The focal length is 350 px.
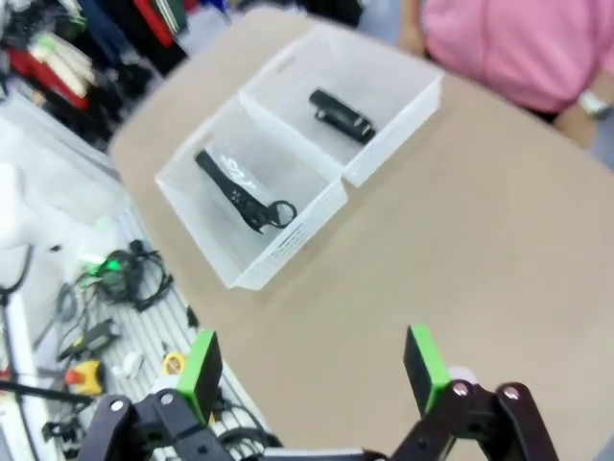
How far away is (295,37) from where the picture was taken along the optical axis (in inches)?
28.15

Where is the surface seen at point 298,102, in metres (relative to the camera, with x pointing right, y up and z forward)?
(-0.017, 0.253, 0.623)

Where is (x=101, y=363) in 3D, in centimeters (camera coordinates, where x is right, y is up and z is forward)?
(-53.6, -32.7, 75.2)

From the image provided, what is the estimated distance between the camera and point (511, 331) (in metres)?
0.358

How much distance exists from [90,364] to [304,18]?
3.325 feet

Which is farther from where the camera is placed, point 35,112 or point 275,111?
point 35,112

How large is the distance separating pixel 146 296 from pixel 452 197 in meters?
0.709

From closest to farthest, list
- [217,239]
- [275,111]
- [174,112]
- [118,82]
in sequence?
[217,239] → [275,111] → [174,112] → [118,82]

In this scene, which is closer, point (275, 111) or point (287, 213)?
point (287, 213)

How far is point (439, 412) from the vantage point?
0.084 metres

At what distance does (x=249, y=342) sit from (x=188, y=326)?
268mm

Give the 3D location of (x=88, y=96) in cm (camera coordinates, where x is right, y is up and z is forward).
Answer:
(-123.8, 79.4, 158.3)

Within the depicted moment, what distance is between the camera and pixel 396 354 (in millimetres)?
405

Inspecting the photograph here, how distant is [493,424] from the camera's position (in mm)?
84

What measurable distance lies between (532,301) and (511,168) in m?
0.187

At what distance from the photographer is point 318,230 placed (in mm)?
508

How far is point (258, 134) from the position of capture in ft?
2.058

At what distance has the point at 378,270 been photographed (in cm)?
45.4

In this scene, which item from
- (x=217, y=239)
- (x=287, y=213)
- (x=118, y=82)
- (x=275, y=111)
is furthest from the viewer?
(x=118, y=82)

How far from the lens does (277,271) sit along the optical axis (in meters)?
0.510

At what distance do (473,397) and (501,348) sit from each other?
1.097ft

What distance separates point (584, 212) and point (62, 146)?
7.494 feet
